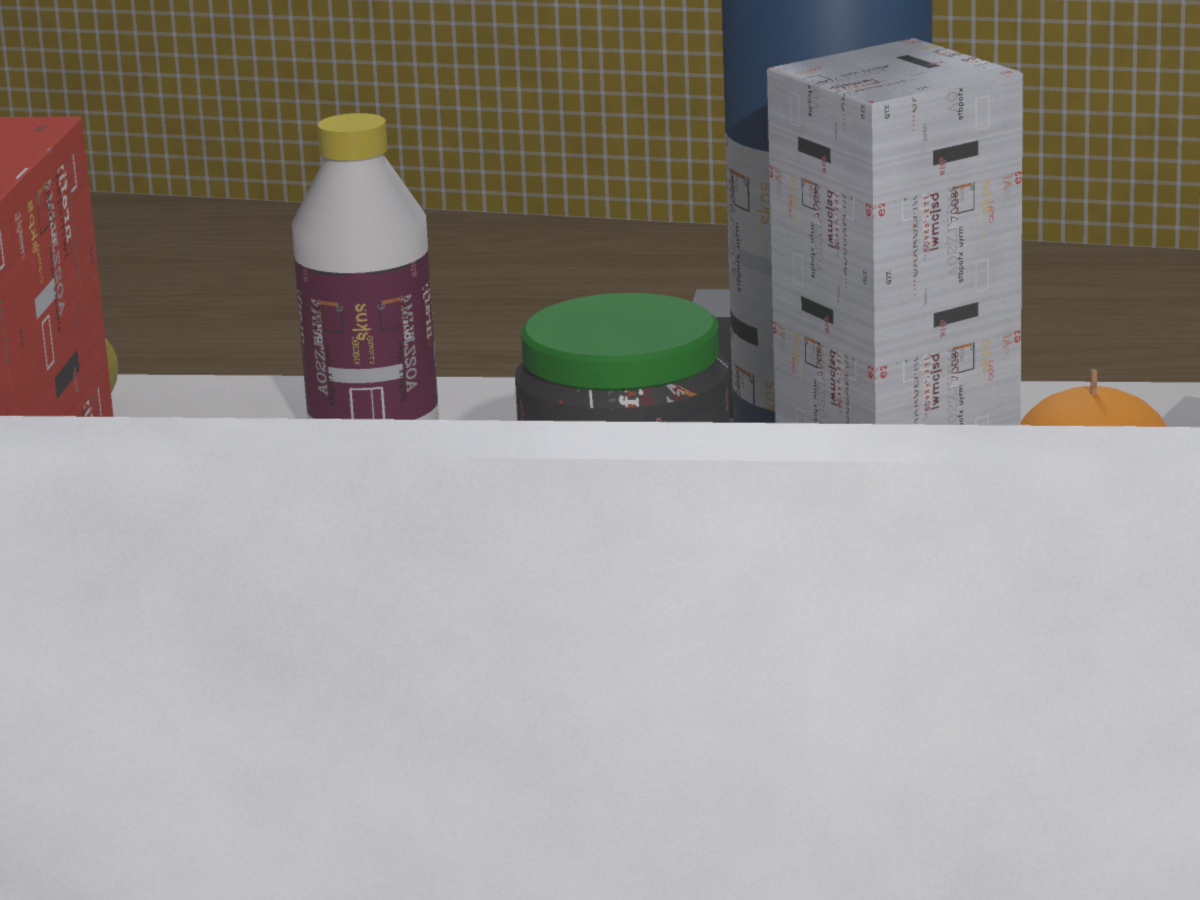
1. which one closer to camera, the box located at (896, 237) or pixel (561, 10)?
box located at (896, 237)
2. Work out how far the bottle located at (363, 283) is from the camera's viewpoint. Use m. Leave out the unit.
1.40
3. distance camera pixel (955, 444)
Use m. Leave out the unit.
0.62
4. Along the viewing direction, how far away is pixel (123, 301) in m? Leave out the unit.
4.32
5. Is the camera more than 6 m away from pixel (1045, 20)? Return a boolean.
false
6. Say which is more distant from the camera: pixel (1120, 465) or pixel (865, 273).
pixel (865, 273)
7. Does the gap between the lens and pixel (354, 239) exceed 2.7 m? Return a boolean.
false
